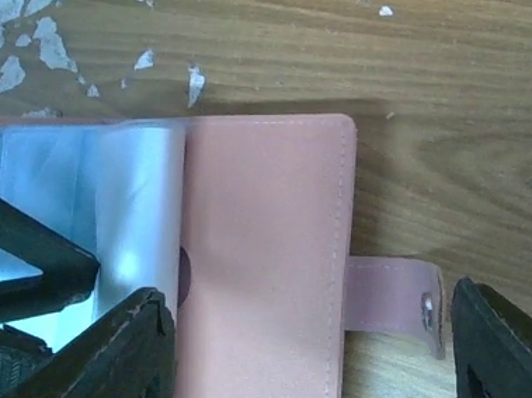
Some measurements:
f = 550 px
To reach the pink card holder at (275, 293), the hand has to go left.
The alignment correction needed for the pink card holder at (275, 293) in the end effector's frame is 0.011 metres left and 0.044 metres down.
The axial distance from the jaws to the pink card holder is 0.054 metres.
